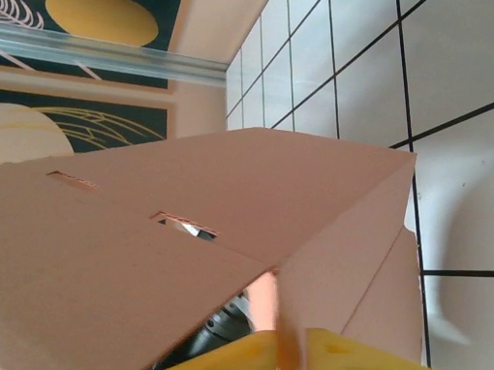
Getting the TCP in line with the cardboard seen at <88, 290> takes 4 cm left and 3 cm up.
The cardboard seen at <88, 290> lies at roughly 7 cm from the camera.
